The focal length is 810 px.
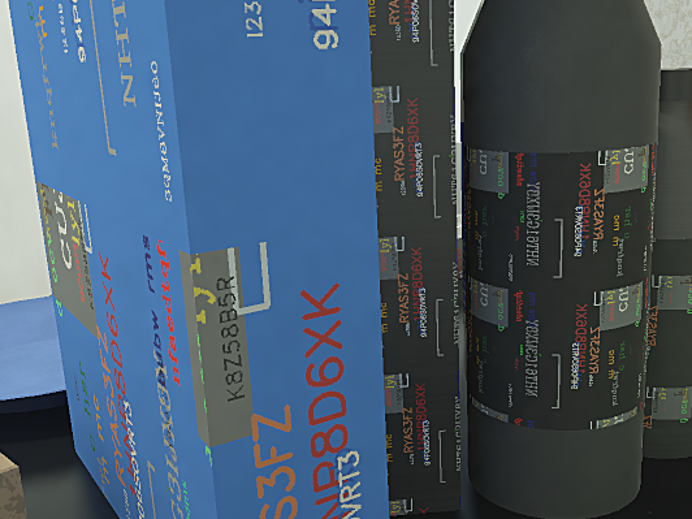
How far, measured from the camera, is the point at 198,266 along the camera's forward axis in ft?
0.703

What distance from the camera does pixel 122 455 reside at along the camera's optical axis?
321mm

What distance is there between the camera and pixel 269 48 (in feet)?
0.702

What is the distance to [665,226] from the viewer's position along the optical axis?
13.70 inches

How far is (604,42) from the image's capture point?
285 millimetres

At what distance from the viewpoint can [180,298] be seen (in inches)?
8.89

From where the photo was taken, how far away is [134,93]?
0.229 meters

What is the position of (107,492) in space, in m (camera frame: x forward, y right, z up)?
(0.360, -0.106, -0.103)

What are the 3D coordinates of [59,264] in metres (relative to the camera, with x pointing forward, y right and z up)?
(0.364, -0.128, -0.002)

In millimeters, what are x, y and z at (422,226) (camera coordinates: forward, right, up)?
(309, 29, 12)

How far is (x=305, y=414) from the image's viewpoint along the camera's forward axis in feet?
0.789

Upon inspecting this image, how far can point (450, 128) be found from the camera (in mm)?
301

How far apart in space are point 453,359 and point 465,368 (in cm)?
16.2

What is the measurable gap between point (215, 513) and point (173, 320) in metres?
0.056
